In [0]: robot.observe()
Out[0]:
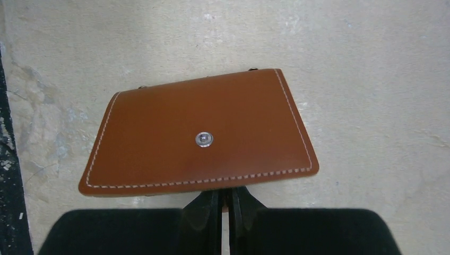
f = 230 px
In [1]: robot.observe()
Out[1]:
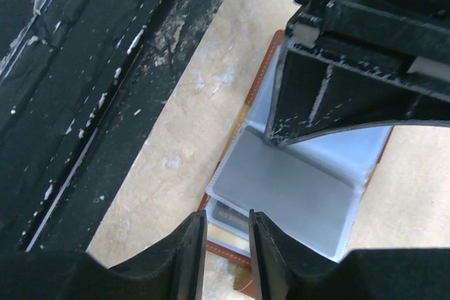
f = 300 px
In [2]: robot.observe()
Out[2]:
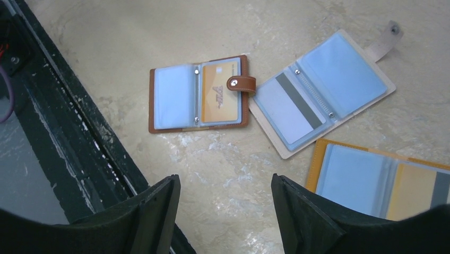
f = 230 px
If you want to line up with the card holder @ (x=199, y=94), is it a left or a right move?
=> left
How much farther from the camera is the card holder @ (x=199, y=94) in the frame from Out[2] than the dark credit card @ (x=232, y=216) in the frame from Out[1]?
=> 13.9 cm
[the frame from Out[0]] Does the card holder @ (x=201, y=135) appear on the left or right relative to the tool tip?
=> left
